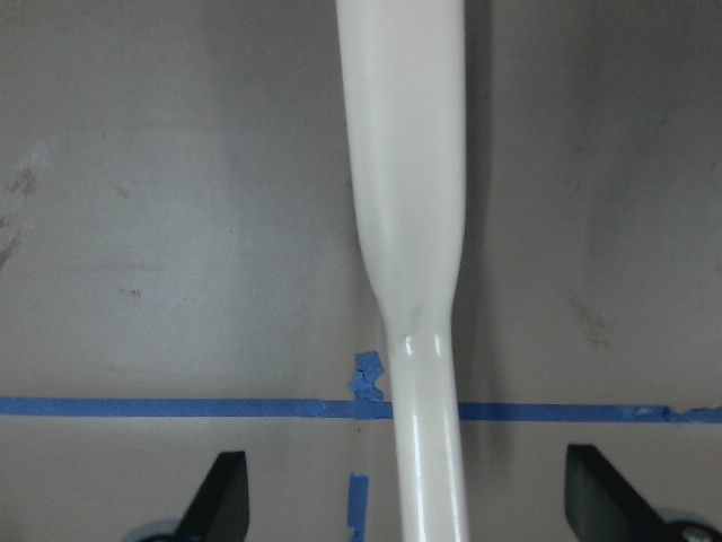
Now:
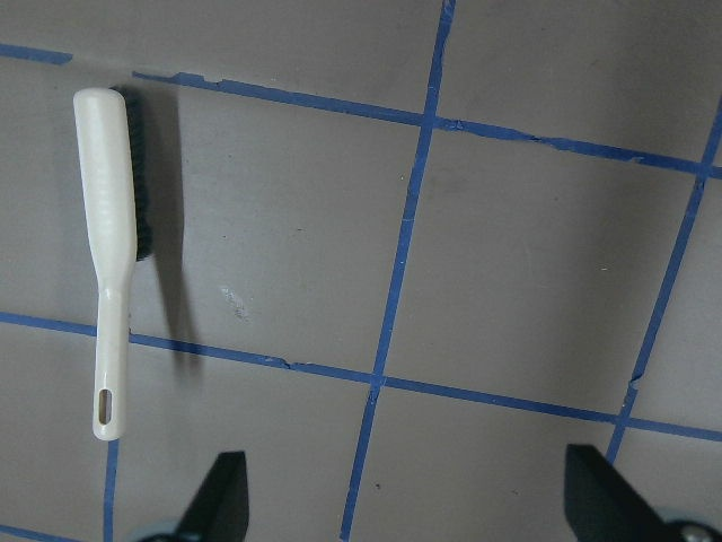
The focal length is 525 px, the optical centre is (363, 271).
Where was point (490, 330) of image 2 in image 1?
out of view
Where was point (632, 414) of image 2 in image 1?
out of view
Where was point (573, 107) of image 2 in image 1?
out of view
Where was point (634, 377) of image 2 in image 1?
out of view
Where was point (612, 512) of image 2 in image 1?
on the gripper
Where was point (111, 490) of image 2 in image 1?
out of view
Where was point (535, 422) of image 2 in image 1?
out of view
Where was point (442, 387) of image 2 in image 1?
out of view
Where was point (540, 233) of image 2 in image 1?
out of view
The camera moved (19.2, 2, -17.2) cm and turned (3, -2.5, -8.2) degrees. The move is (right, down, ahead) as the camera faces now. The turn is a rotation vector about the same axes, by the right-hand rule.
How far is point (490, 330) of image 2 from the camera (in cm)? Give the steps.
Match in image 1: out of view, so can't triangulate
Depth by eye ≈ 48.5 cm
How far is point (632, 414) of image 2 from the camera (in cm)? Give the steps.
Match in image 1: out of view, so can't triangulate
Depth by eye ≈ 50.2 cm
